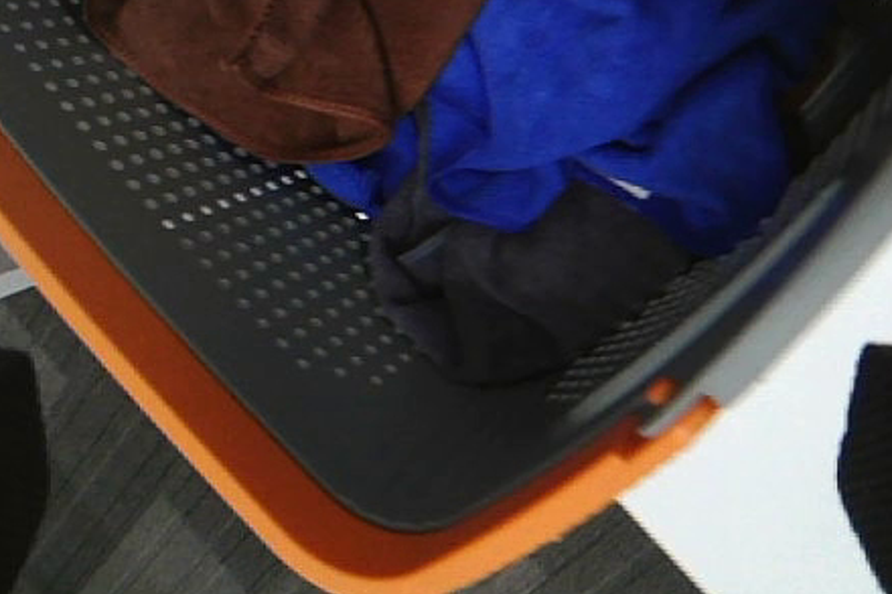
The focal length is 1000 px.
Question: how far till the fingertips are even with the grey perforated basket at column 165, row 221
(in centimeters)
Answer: 24.8

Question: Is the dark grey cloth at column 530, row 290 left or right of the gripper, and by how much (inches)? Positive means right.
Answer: 1.4

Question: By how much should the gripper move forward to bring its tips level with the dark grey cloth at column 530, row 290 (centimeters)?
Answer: 23.4

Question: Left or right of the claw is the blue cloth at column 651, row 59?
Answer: right

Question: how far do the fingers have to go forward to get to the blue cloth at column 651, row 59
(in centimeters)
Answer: 21.8

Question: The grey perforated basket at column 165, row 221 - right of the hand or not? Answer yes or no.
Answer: no

